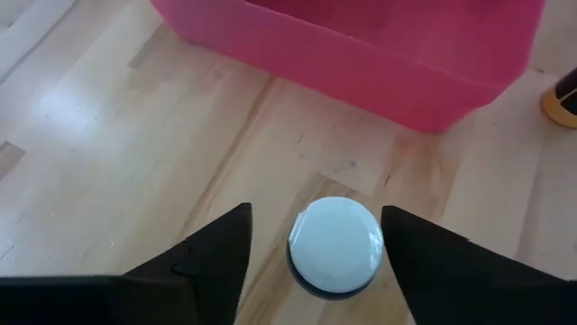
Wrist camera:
Sideways move to line up with the pink tray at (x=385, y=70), please.
[a] right by 4.0 centimetres [b] left by 4.0 centimetres
=> [a]
Sideways move to line up with the small paint bottle at (x=560, y=97), please.
[a] left by 16.1 centimetres [b] right by 16.1 centimetres
=> [b]
Self-check: in my camera frame, up or down to aim at the pink tray?
[a] down [b] up
=> [b]
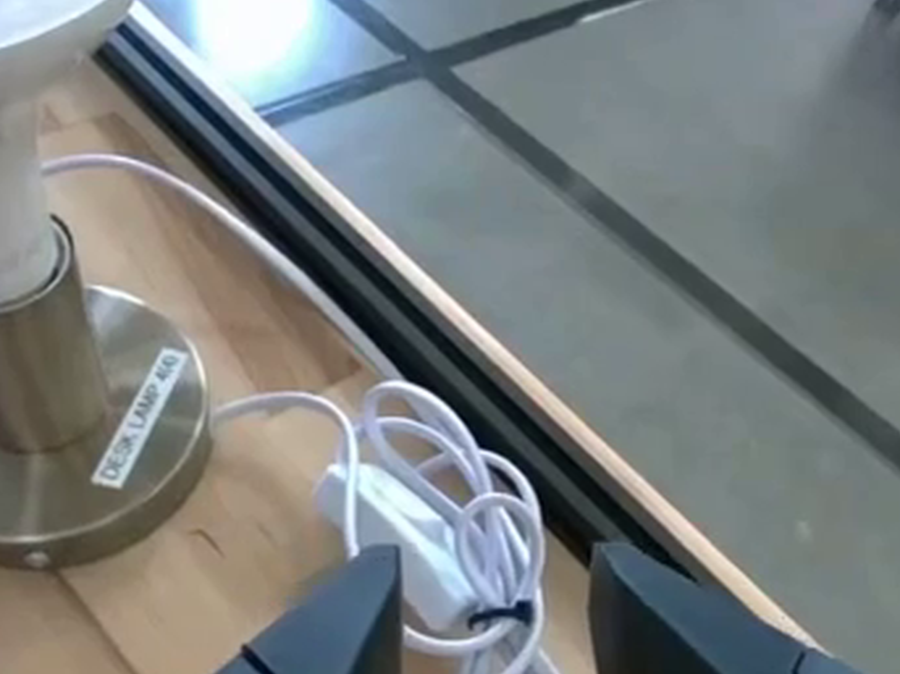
Sideways move to line up with the lamp, please.
[a] right by 12.2 centimetres [b] left by 12.2 centimetres
=> [b]
